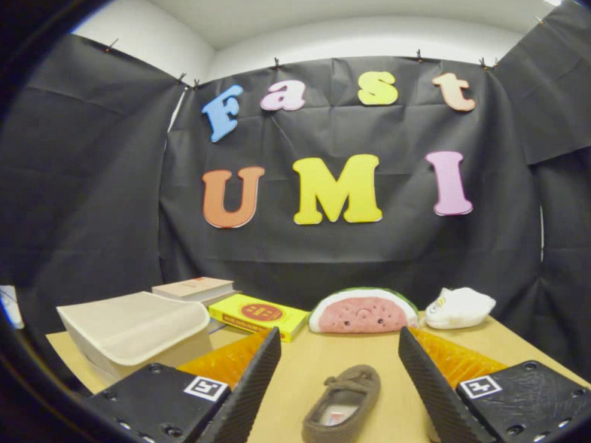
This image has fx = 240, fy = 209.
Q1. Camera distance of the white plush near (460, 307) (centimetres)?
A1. 48.4 centimetres from the camera.

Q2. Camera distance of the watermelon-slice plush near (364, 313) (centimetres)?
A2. 59.1 centimetres from the camera.

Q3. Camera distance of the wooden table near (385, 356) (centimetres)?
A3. 44.5 centimetres from the camera.

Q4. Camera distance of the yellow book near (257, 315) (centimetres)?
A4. 65.8 centimetres from the camera.

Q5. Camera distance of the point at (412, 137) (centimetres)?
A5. 90.0 centimetres from the camera.

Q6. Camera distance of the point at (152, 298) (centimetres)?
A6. 46.1 centimetres from the camera.

